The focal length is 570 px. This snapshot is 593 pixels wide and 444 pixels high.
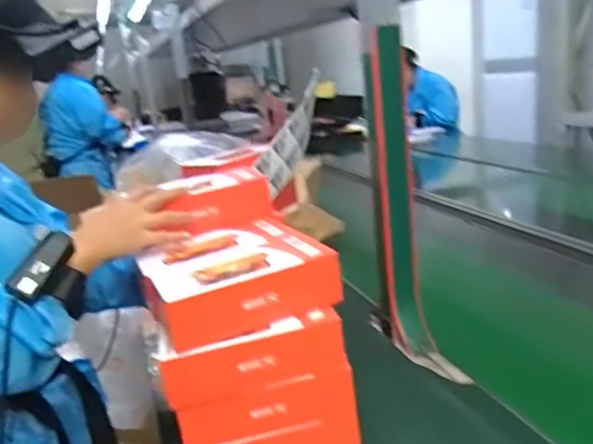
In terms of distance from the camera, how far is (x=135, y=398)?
1.107 m

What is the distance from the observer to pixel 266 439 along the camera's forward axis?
1.950ft

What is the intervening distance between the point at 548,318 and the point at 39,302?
1.768m

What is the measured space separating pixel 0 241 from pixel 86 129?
7.542ft

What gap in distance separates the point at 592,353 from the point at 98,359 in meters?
1.468

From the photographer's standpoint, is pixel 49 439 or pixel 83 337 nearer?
pixel 49 439

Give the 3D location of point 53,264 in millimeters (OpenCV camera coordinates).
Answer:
(-233, 41, 547)

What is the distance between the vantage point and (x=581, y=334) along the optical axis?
5.927ft

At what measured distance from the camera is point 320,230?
1323 millimetres

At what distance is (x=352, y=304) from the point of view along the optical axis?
98.4 cm

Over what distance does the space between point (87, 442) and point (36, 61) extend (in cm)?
48.7

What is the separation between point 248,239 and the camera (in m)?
0.671

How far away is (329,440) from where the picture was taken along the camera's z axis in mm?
614

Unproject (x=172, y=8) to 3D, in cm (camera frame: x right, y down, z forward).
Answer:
(-53.3, -91.7, 245.4)

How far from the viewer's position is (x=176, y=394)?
0.558 meters

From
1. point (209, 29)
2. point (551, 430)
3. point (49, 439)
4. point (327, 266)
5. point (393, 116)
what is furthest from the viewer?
point (209, 29)

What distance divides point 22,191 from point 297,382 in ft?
1.570

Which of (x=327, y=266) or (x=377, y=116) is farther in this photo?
(x=377, y=116)

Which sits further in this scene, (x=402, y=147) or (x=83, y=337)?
(x=83, y=337)

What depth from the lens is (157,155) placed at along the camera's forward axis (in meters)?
1.765

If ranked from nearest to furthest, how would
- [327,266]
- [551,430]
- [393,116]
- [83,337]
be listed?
[327,266]
[393,116]
[83,337]
[551,430]

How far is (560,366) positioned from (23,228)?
171.1 cm

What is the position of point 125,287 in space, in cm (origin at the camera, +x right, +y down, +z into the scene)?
(-25.7, 9.8, 85.8)
